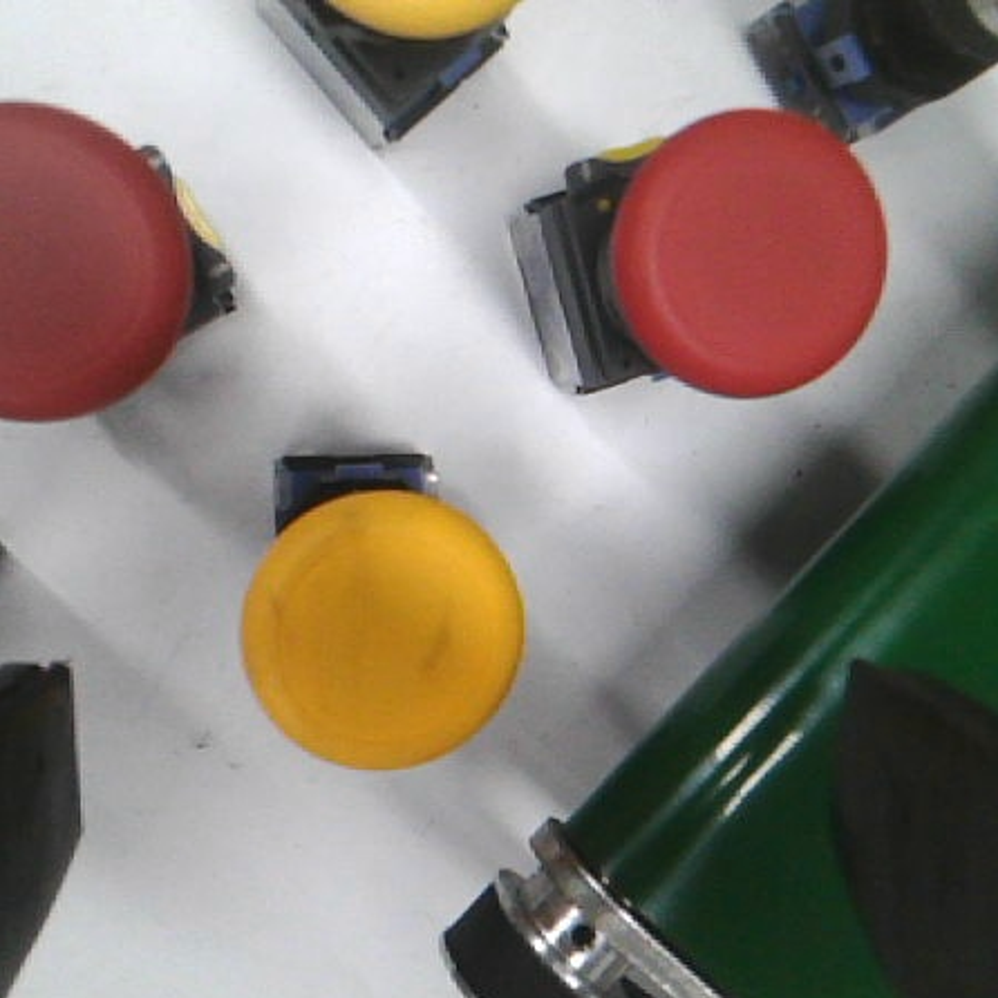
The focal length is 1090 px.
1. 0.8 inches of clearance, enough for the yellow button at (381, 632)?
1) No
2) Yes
1) No
